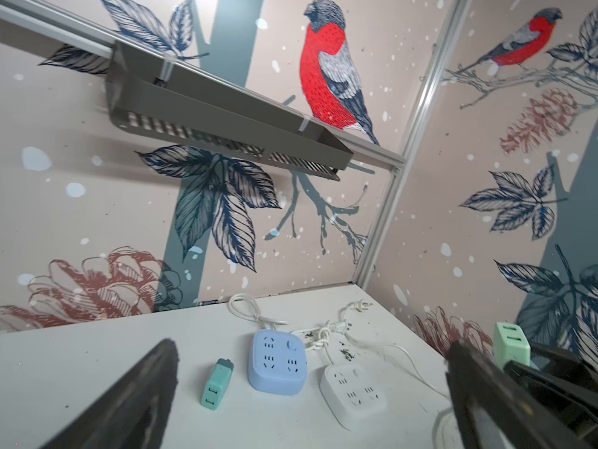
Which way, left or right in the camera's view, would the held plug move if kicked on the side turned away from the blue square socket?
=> left
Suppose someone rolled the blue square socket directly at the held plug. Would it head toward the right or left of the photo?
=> right
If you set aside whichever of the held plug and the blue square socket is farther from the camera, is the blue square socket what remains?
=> no
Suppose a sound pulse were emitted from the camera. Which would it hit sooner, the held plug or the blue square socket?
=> the held plug
